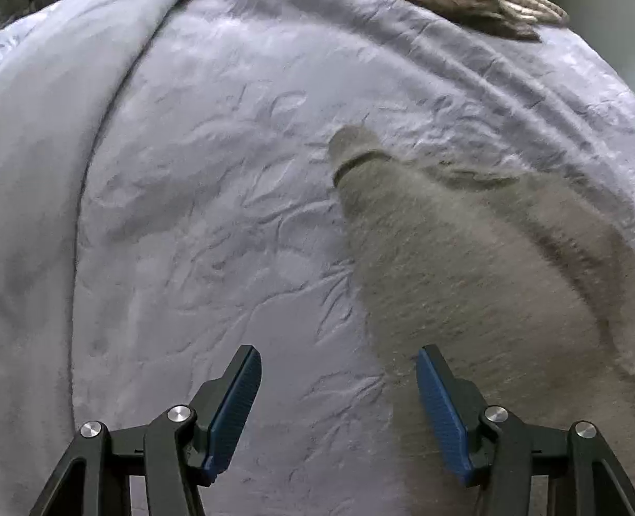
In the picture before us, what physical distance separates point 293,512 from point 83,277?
189 mm

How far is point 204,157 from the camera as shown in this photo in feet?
0.682

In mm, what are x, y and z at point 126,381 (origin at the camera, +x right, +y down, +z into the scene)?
(-109, 69, 147)

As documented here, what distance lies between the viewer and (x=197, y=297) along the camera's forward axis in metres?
0.170

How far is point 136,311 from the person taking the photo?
164 millimetres

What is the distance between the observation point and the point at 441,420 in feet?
0.265

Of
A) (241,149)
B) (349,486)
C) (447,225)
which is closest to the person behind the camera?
(349,486)

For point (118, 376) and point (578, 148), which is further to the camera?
point (578, 148)

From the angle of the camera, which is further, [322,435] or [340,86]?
[340,86]

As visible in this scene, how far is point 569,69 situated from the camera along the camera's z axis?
286 mm

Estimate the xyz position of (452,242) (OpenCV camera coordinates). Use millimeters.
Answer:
(76, -9, 169)

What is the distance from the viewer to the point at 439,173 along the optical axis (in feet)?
0.653

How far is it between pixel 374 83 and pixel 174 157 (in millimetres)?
168

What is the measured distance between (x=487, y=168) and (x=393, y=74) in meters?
0.115

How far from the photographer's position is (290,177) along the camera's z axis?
7.90 inches

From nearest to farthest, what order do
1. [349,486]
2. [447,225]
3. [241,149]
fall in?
[349,486] → [447,225] → [241,149]

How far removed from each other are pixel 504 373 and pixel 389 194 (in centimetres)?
12.2

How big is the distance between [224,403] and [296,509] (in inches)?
3.81

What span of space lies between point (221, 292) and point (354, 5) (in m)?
0.318

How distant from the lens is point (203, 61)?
260 millimetres

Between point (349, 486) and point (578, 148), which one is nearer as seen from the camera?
point (349, 486)

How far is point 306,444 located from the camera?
0.140 m

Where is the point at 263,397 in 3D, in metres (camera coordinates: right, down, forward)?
(-0.028, 0.070, 0.150)
